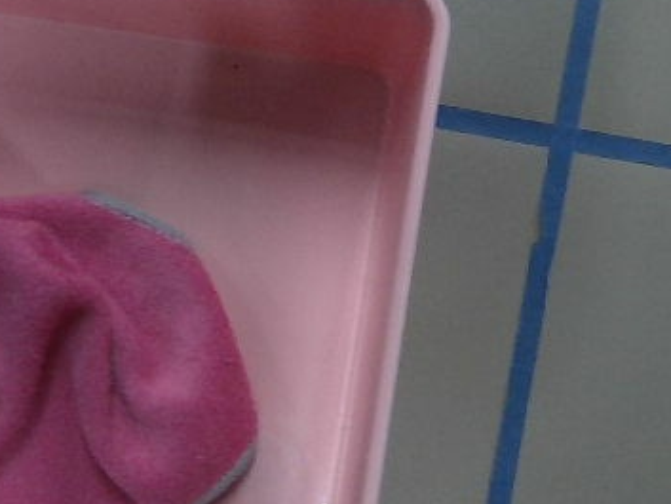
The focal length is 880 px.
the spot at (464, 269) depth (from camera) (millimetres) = 371
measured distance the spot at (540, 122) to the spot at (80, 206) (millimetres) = 194
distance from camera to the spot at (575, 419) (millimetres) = 374
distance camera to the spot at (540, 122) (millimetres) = 369
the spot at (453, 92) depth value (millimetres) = 368
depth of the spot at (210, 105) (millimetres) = 367
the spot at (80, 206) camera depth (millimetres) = 359
